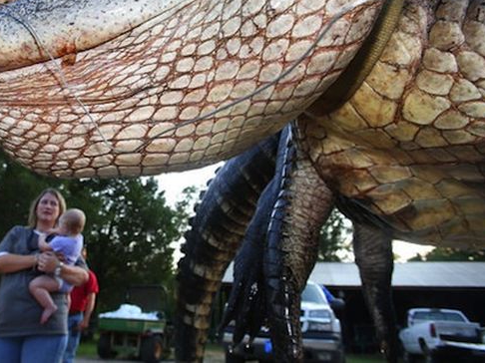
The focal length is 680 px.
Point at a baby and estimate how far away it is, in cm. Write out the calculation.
Pixel: (67, 249)
Endpoints: (40, 321), (76, 209)
Size in the image = sqrt((76 - 40)^2 + (321 - 209)^2) = 118 px
True size ≈ 58.0 cm
Depth = focal length * true size / size in the image = 680 * 58.0 / 118 = 334.2 cm
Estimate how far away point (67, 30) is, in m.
2.218
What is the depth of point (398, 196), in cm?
253.8
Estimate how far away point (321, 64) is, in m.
2.244
